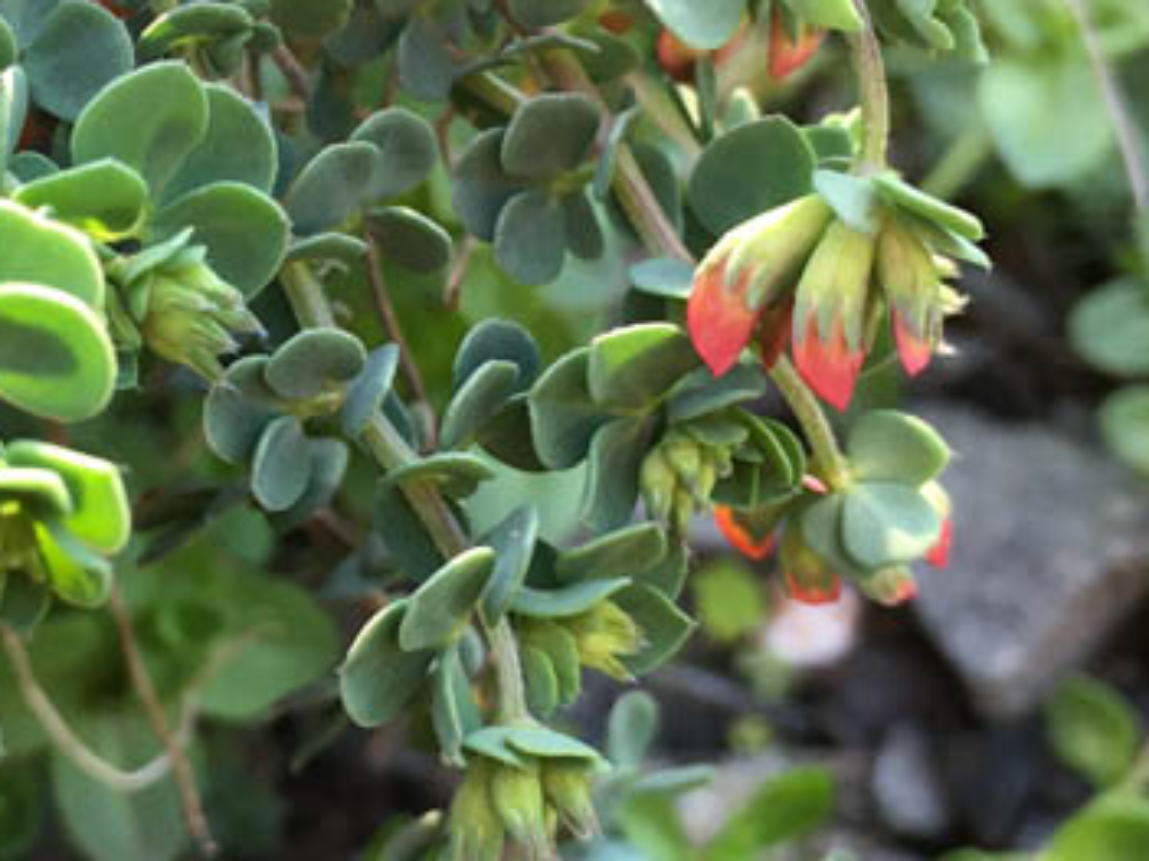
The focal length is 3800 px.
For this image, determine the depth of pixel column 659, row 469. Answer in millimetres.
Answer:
271 millimetres
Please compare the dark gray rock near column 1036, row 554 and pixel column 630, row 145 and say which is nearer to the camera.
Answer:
pixel column 630, row 145
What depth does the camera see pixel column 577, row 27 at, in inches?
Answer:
11.4 inches
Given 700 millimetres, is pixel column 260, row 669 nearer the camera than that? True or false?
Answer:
true
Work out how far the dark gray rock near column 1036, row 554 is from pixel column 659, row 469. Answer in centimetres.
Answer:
16.7 centimetres
